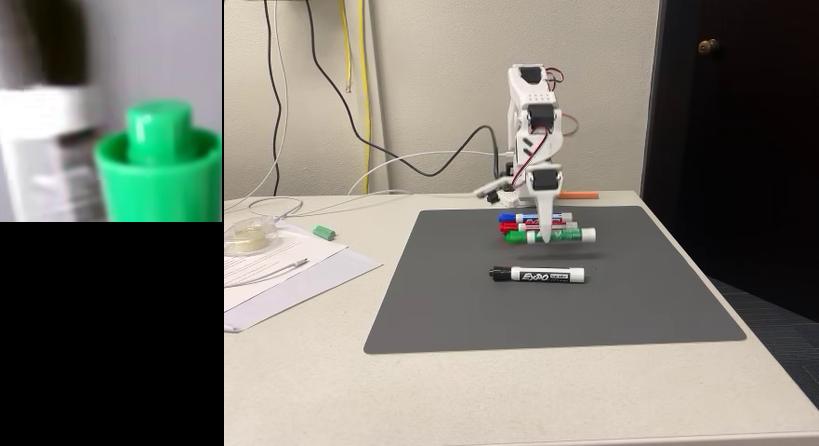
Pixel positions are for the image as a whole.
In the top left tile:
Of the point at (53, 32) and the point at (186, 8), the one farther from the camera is the point at (53, 32).
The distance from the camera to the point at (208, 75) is 93 mm.
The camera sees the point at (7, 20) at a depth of 119 mm.
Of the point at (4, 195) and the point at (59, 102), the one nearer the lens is the point at (59, 102).
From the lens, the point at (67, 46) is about 118 mm away.
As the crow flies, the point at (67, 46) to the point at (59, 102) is 16 mm.
